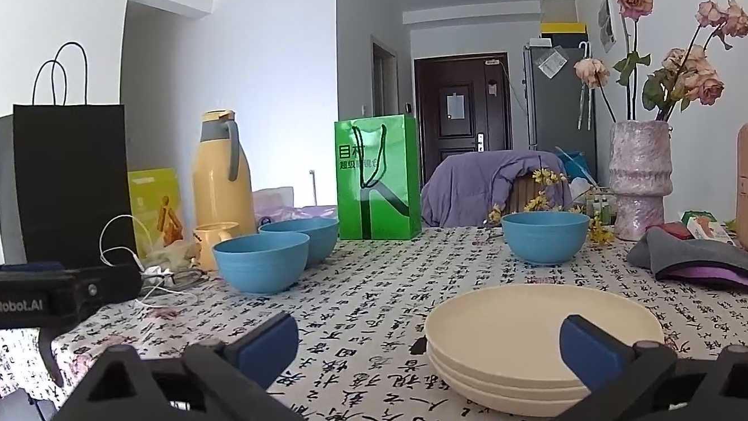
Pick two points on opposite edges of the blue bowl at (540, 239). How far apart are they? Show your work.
True size ≈ 12.8 cm
Edge pixels: (504, 238), (585, 238)
Apparent size = 585 - 504 = 81 px
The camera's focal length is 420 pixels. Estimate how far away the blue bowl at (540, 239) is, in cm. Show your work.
Distance = focal length * true size / apparent size = 420 * 12.8 / 81 = 66.4 cm
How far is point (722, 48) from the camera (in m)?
0.877
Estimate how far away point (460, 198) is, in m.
1.521
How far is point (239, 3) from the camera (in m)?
3.121
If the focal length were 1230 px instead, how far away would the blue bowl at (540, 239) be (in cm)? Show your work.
Distance = focal length * true size / apparent size = 1230 * 12.8 / 81 = 194.4 cm
